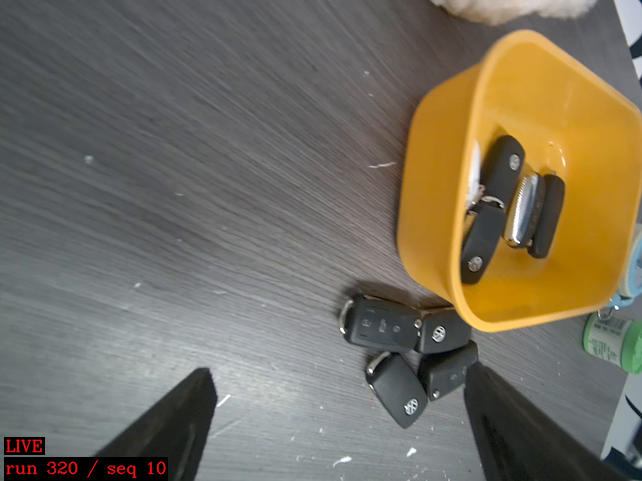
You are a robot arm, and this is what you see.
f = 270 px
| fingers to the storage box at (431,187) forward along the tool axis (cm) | 9.3 |
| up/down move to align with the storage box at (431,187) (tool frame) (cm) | up: 3.8 |
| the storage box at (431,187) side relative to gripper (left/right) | right |
